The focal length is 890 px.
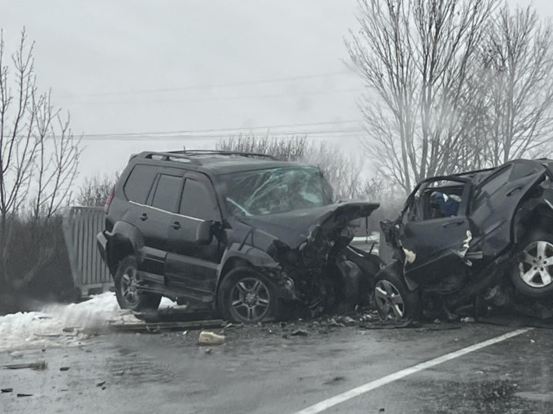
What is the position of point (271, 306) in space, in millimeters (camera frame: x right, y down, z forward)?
(-54, 1161, 10360)

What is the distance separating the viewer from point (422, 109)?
20.1 metres

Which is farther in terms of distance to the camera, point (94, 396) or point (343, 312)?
point (343, 312)

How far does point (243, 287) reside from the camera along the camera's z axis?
10607mm

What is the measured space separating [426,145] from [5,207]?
9307mm

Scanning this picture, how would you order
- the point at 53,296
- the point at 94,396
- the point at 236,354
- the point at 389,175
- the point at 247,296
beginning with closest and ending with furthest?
the point at 94,396
the point at 236,354
the point at 247,296
the point at 53,296
the point at 389,175

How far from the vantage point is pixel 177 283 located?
37.4 feet

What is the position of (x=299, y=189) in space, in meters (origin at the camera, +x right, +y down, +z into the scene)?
(0.31, -0.24, 11.72)

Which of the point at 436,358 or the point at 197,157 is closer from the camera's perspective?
the point at 436,358

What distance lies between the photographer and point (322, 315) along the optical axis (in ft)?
35.9

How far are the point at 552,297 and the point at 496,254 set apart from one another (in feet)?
2.38

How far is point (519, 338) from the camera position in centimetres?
867

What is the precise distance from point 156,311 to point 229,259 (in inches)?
90.6

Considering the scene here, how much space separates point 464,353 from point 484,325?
200 centimetres

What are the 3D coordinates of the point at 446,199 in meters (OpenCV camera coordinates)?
(2.06, -0.09, 10.71)

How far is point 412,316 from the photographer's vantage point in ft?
32.8

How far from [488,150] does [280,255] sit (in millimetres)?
22553

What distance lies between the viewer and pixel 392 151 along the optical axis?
76.7ft

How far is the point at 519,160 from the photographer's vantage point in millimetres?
9915

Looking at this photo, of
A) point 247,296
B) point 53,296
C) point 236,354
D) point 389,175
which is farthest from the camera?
point 389,175

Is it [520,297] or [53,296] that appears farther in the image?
[53,296]

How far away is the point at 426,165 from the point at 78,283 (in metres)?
8.57

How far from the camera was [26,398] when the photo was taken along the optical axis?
21.6 ft
